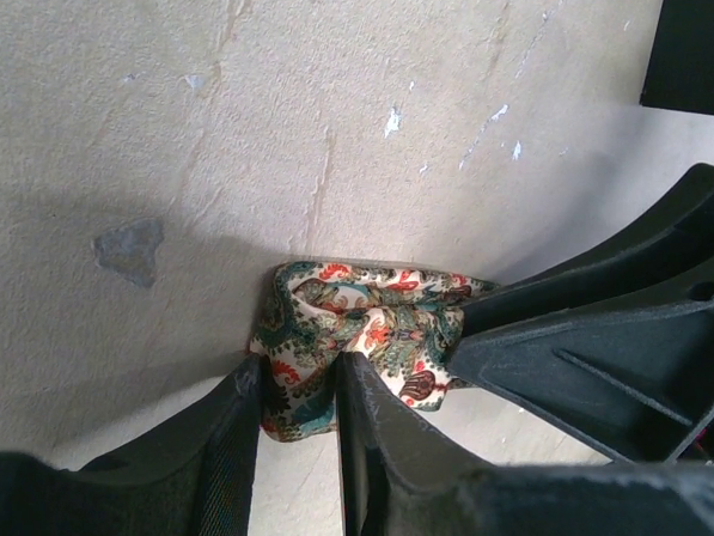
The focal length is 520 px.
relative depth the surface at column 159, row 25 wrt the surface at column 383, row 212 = -63 millimeters
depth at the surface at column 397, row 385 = 173 millimeters
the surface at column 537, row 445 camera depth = 343 millimeters
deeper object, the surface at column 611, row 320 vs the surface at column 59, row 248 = the surface at column 611, row 320
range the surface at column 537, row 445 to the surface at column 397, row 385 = 215 millimeters
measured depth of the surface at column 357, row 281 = 163 millimeters
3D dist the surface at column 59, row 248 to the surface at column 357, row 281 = 85 millimeters
